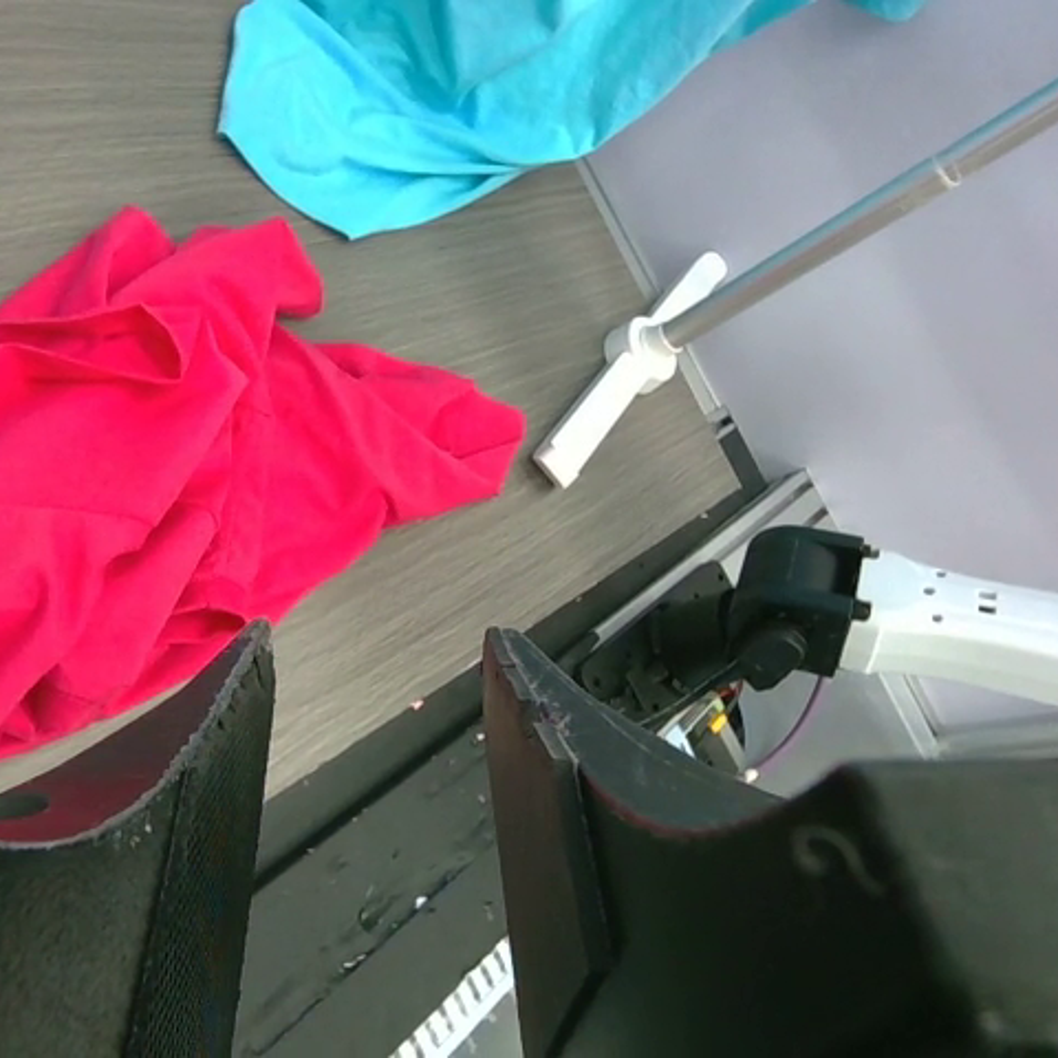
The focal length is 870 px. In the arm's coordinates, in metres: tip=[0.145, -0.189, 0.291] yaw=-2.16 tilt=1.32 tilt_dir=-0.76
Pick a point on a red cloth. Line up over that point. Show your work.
Red cloth: pixel (126, 472)
Going straight down, the gripper lands at: (26, 792)
Gap right in the picture ~ 0.010 m
Gap up in the picture ~ 0.128 m
Picture right, in the arm's axes = (cos(yaw), sin(yaw)) = (cos(-2.16), sin(-2.16)) = (-0.556, -0.831)
Picture up, in the arm's axes = (-sin(yaw), cos(yaw)) = (0.831, -0.556)
Move = gap right * picture right + gap up * picture up = 0.010 * (-0.556, -0.831) + 0.128 * (0.831, -0.556) = (0.101, -0.079) m
Goal = tip + move = (0.145, -0.189) + (0.101, -0.079) = (0.246, -0.268) m
Length of the move = sqrt(0.101**2 + (-0.079)**2) = 0.128 m
Lined up already (within 0.02 m)? 0.128 >= 0.02, so no
